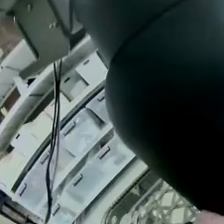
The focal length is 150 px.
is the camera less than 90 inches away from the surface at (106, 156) Yes.
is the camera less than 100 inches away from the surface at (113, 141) Yes.
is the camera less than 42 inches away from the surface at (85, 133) No.
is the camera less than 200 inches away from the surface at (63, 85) Yes.
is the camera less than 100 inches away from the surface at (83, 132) Yes.
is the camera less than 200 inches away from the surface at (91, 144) Yes.
